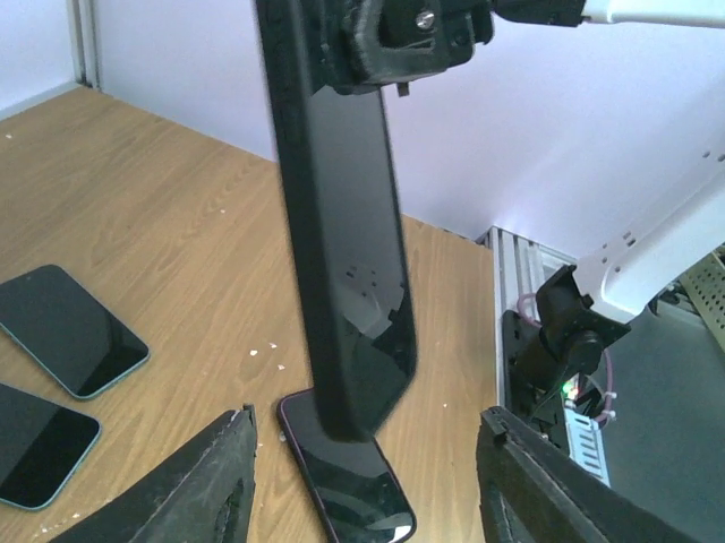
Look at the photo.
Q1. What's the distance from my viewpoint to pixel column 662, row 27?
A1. 54.9 cm

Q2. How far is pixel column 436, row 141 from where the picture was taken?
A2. 69.9 cm

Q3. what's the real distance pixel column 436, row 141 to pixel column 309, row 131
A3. 63.0 cm

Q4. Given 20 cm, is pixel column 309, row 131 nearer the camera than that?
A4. yes

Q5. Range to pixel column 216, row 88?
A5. 71.3 cm

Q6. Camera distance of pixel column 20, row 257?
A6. 43.9 cm

